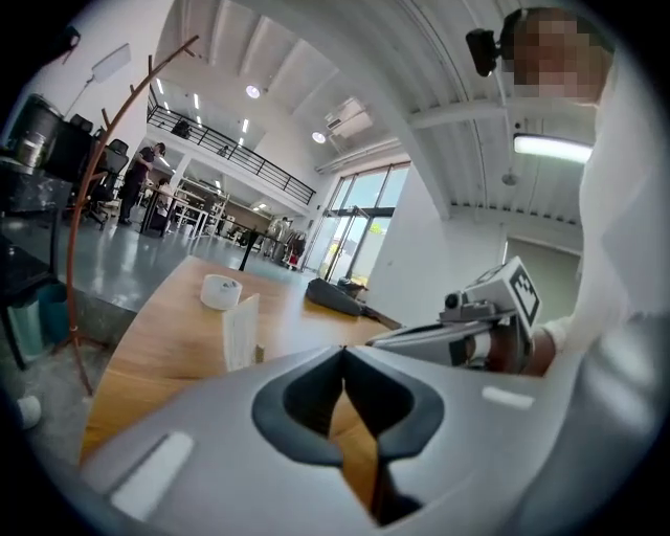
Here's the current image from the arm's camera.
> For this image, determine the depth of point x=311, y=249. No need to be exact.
Roughly 515 cm
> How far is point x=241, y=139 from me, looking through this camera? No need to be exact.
Roughly 396 cm
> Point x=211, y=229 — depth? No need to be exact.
Roughly 436 cm
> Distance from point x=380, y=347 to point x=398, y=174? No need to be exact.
Roughly 516 cm
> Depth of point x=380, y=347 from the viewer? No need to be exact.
Roughly 12 cm
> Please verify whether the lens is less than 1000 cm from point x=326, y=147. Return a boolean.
True
